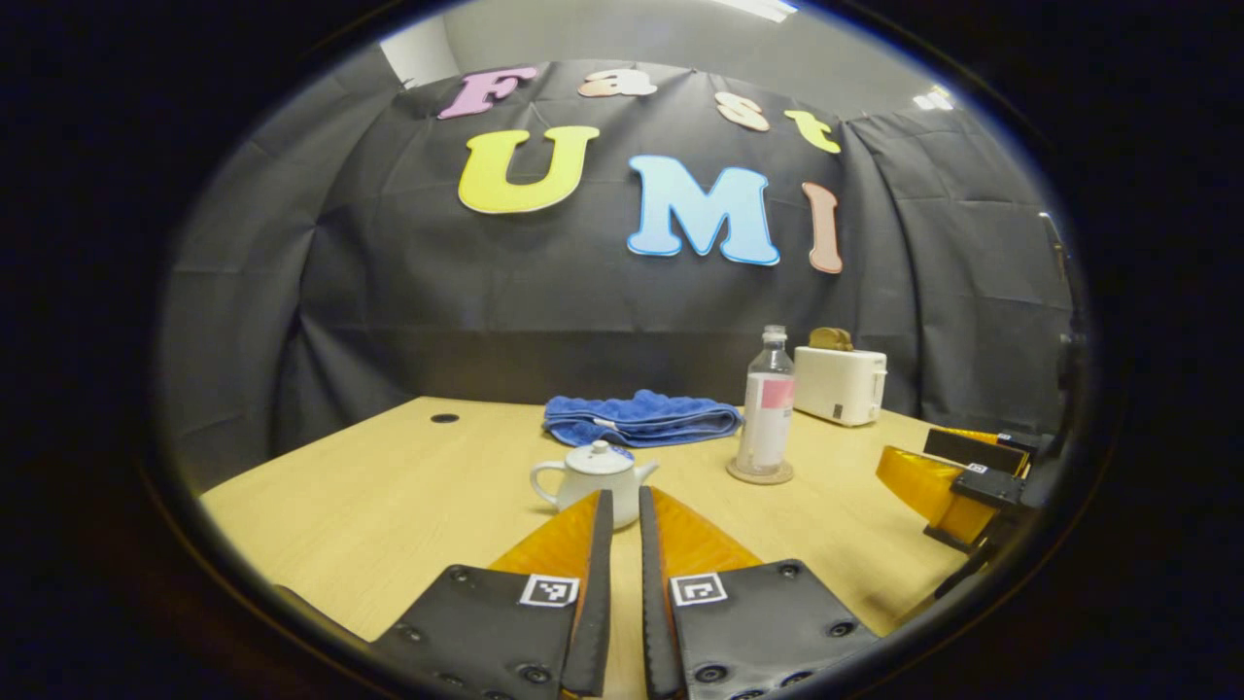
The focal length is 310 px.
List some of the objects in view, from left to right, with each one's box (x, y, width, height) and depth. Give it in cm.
- colorful letter: [459, 126, 141, 88]; 60.0 cm
- white teapot: [531, 440, 128, 90]; 24.7 cm
- blue towel: [543, 390, 200, 58]; 49.6 cm
- colorful letter: [628, 156, 151, 109]; 66.0 cm
- clear plastic bottle: [735, 325, 59, 150]; 33.5 cm
- white toaster: [794, 346, 92, 80]; 50.3 cm
- colorful letter: [802, 182, 42, 92]; 66.3 cm

